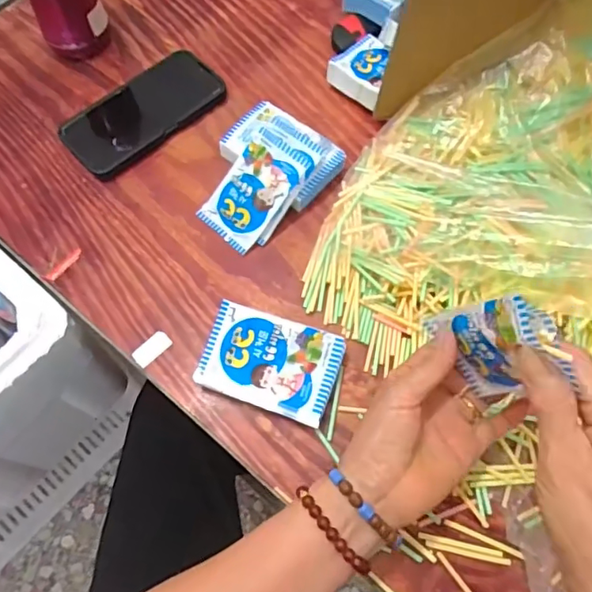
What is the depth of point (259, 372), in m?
0.43
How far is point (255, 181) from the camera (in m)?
0.50
